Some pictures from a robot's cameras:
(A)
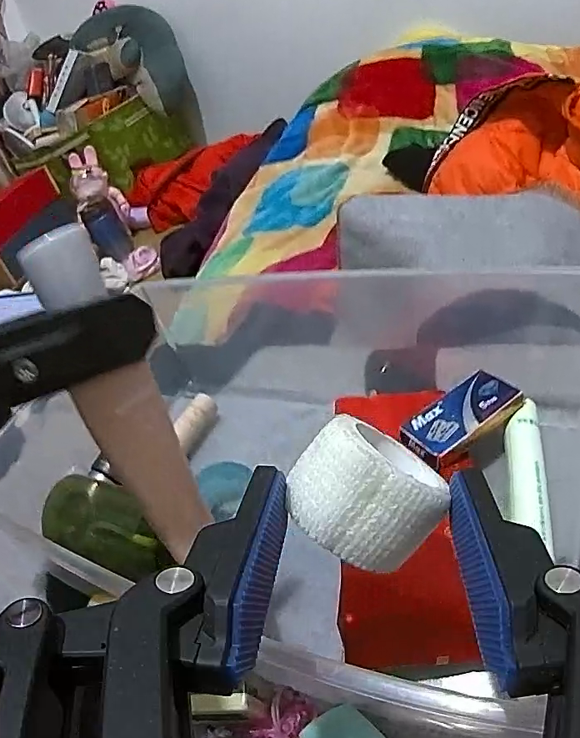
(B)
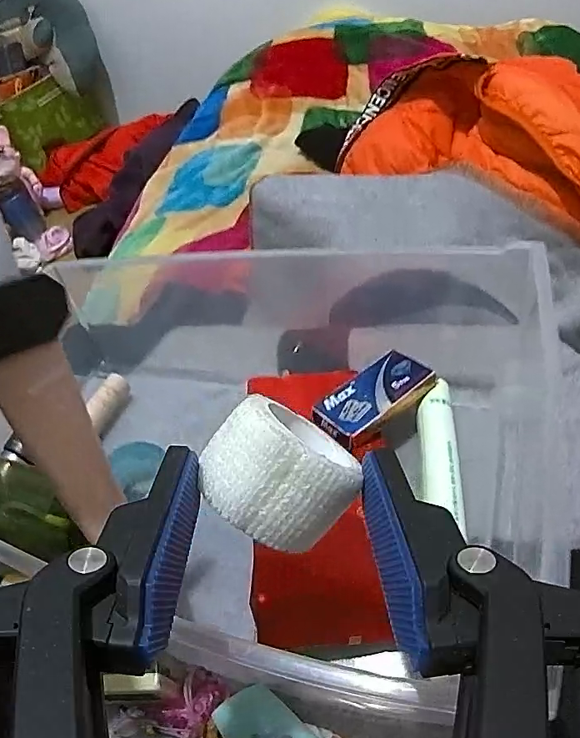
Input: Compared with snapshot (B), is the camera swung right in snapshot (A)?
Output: no
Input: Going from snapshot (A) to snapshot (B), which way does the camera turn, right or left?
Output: right
